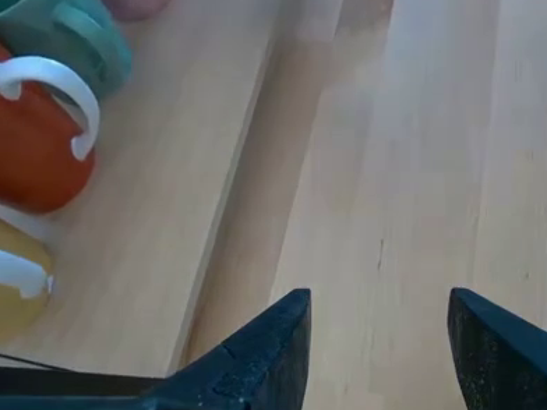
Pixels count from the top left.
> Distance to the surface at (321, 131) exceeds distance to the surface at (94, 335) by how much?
7 centimetres
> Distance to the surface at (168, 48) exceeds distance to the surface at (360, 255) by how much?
7 centimetres
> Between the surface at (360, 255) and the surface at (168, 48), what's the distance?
23 centimetres
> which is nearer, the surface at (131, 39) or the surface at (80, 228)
The surface at (80, 228)
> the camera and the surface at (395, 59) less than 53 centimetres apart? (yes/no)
Yes
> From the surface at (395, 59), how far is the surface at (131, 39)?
22 centimetres
